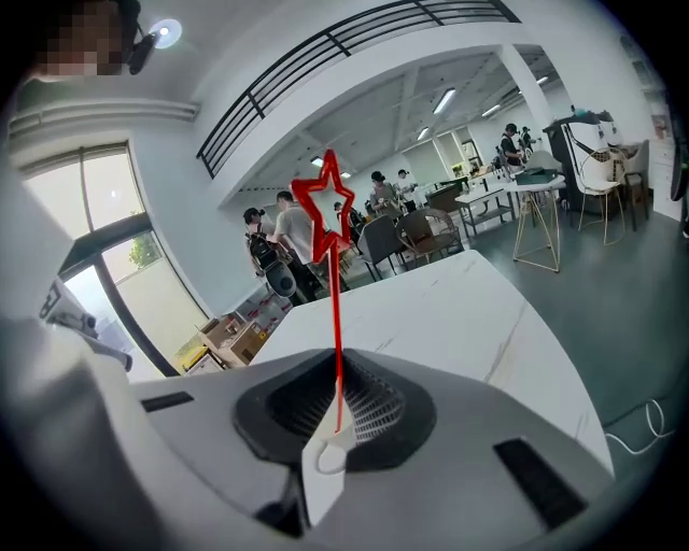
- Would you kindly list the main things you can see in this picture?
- I can see a red star-shaped outline on a thin stem, a grey gripper, a white table, chairs, several people, cardboard boxes, windows and a balcony with a black railing.
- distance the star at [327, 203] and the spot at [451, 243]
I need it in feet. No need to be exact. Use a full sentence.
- The straight-line distance between the star at [327, 203] and the spot at [451, 243] is 13ft.
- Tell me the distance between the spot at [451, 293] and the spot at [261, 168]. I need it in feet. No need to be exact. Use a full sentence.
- Between the spot at [451, 293] and the spot at [261, 168], the distance is 12ft.
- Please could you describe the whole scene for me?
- This is a wide, fisheye view of a bright room with white walls, a dark floor and an upper level edged by a black railing. In the foreground, a red star-shaped outline on a thin stem stands upright at the gripper, in front of a white table. Several people are standing further back among tables and chairs, and there are large windows and some boxes on the left.
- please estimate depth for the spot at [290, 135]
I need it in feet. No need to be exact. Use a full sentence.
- The camera sees the spot at [290, 135] at a depth of 6ft.
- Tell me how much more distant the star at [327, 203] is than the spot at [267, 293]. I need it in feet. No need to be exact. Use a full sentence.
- The range offset of the star at [327, 203] beyond the spot at [267, 293] is 6ft.
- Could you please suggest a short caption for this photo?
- Gripper view of a busy indoor workspace
